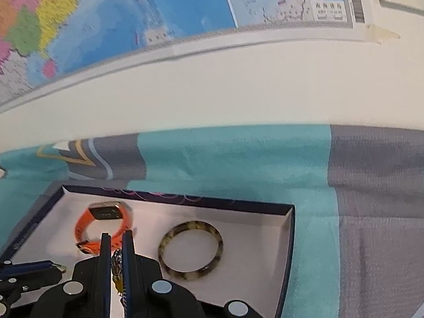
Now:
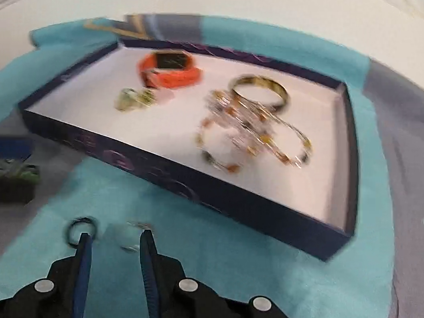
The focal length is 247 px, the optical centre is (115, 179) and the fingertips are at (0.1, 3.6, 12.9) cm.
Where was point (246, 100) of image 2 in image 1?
[174, 271]
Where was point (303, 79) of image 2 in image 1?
[242, 212]
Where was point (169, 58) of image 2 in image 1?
[104, 211]
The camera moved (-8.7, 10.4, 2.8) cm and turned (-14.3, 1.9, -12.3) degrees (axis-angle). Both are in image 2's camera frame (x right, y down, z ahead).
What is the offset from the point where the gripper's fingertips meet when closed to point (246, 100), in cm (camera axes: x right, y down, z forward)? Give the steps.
Match in image 1: (174, 271)
Lens distortion: too large to triangulate
Depth by eye ≈ 18.4 cm
Right of the camera ≈ 11.4 cm
Down from the camera ≈ -6.9 cm
Offset = (right, down, depth) - fingertips = (11.4, -6.9, 18.4) - (0.1, 3.6, 12.9) = (11.3, -10.5, 5.5) cm
Is that point where the fingertips would close? no
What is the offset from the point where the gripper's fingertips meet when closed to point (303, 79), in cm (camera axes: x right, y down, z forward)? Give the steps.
Match in image 1: (242, 212)
Lens distortion: too large to triangulate
Depth by eye ≈ 18.2 cm
Right of the camera ≈ 19.3 cm
Down from the camera ≈ -10.3 cm
Offset = (right, down, depth) - fingertips = (19.3, -10.3, 18.2) - (0.1, 3.6, 12.9) = (19.2, -13.9, 5.3) cm
Is that point where the fingertips would close? no
